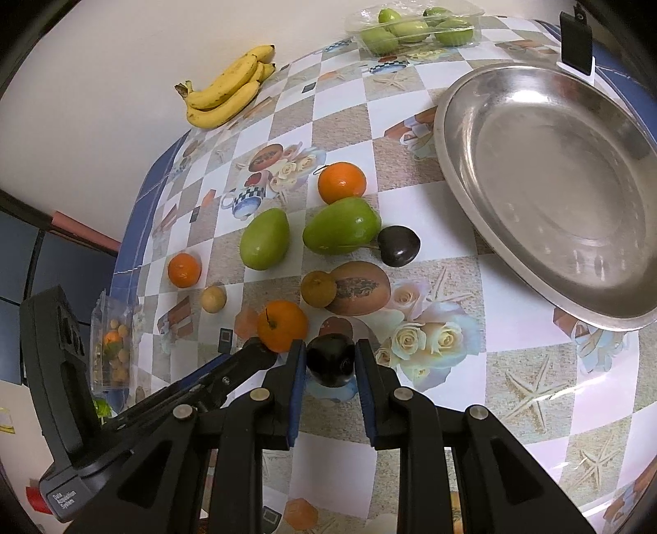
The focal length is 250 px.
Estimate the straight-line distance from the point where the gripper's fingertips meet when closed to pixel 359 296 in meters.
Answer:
0.06

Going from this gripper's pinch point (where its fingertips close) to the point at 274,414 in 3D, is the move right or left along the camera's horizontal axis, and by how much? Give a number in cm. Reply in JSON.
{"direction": "left", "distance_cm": 1.8}

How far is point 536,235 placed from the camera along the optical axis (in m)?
0.12

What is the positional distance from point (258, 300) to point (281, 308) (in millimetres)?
58

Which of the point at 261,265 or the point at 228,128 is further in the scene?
the point at 228,128

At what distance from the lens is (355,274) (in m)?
0.18

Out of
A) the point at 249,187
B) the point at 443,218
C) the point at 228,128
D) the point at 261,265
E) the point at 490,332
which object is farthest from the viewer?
the point at 228,128

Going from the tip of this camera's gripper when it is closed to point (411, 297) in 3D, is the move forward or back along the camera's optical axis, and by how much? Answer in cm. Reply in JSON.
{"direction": "forward", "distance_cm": 2.6}

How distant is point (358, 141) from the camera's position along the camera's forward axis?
20.8cm

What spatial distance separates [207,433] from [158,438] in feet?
0.05

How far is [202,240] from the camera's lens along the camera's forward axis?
0.29m

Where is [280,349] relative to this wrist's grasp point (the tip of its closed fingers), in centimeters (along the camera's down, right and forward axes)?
(1.0, -3.4, 3.9)

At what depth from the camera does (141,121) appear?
1.415 feet

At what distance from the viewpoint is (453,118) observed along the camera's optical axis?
141 mm

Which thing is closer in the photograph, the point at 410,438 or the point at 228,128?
the point at 410,438

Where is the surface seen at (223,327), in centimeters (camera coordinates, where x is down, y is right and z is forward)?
(4.4, -10.1, 22.9)

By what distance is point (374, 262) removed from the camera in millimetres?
174

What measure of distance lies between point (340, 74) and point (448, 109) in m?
0.20

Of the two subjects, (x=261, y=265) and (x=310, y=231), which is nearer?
(x=310, y=231)

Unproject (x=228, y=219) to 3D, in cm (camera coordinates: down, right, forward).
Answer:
(-7.4, -11.6, 27.1)

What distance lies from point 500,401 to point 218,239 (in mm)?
305

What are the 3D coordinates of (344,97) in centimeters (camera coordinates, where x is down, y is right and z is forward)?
(-21.4, 2.0, 23.3)

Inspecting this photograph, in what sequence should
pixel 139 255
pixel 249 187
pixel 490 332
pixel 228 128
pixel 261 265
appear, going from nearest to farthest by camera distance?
pixel 490 332 → pixel 261 265 → pixel 249 187 → pixel 228 128 → pixel 139 255

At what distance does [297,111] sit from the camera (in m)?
0.27

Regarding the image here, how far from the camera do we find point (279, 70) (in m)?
0.35

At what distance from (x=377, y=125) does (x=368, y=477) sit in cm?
29.0

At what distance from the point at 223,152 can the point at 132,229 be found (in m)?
0.39
